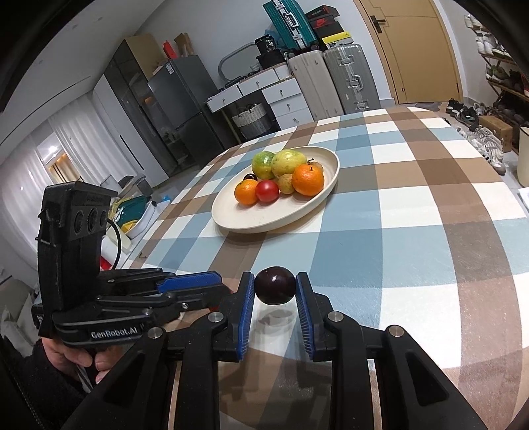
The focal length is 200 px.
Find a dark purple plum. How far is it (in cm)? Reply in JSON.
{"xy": [275, 289], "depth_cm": 11.4}
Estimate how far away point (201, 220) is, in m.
0.357
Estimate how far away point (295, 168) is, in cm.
25.3
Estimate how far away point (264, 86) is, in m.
1.661
